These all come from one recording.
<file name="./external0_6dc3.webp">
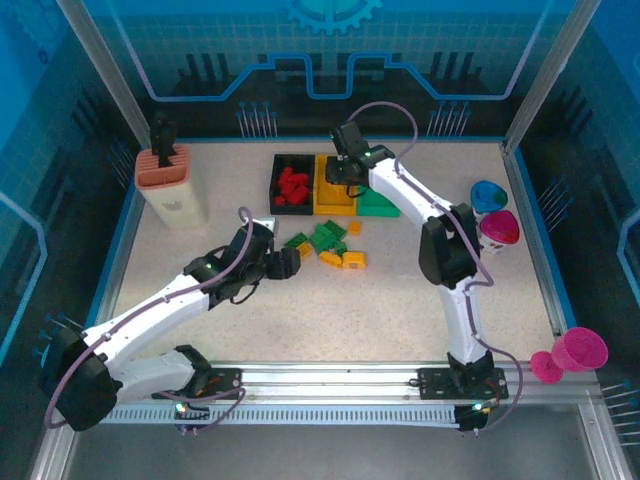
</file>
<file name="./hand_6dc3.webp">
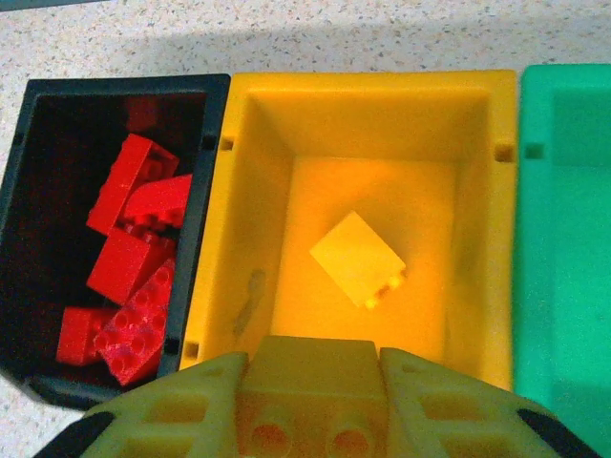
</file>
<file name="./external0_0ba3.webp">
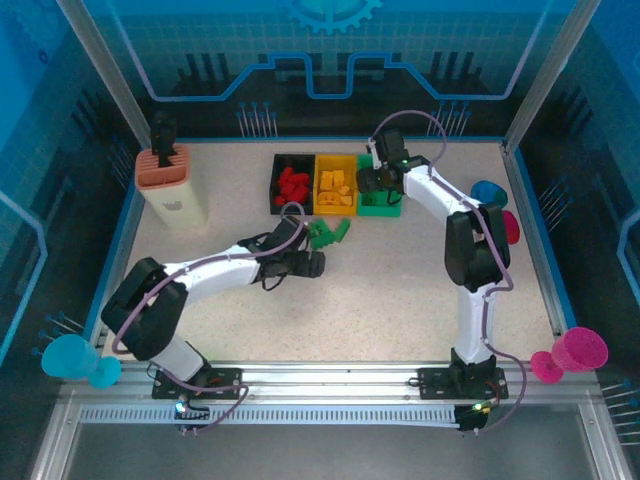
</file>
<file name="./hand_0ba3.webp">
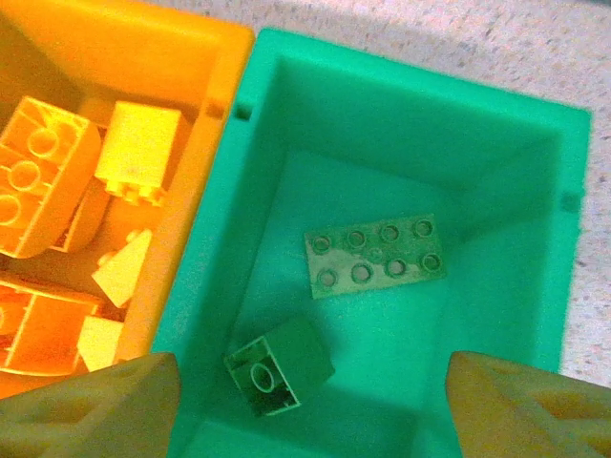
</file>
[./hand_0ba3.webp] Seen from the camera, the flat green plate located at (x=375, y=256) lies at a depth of 17.6 centimeters.
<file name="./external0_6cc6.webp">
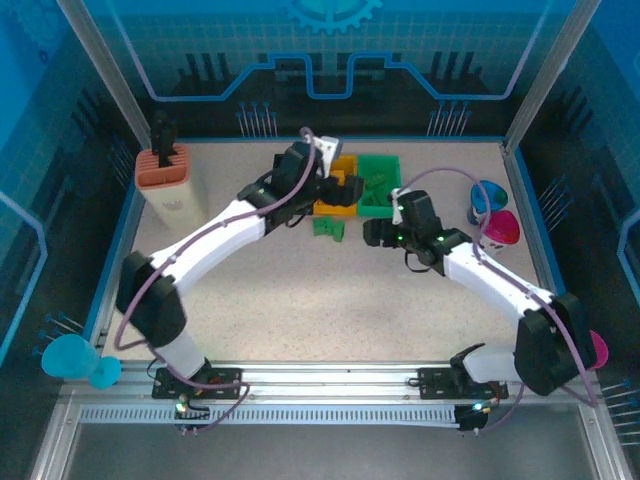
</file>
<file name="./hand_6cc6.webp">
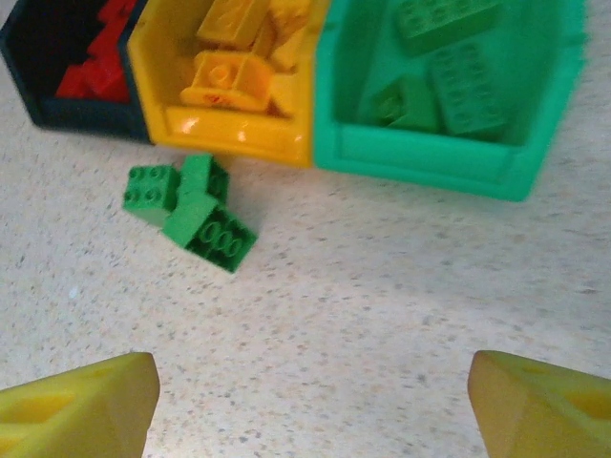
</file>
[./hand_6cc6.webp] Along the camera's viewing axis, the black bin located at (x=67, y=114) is 28.5 centimeters out.
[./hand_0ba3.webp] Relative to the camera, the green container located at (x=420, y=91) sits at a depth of 12.8 centimeters.
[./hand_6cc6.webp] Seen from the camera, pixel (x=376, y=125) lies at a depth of 24.6 centimeters.
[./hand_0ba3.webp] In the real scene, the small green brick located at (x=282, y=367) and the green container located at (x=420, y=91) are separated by 11.7 centimeters, point to point.
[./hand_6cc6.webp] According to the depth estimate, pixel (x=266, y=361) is 23.1 centimeters from the camera.
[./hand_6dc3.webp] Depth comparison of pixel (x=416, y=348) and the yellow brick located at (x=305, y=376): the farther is pixel (x=416, y=348).
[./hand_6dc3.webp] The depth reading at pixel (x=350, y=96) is 15.8 centimeters.
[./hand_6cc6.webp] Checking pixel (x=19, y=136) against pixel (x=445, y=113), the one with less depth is pixel (x=445, y=113).
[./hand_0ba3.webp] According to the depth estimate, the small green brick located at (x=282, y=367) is 15.2 centimeters from the camera.
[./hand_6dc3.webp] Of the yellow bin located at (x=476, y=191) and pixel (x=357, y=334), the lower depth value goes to the yellow bin located at (x=476, y=191).
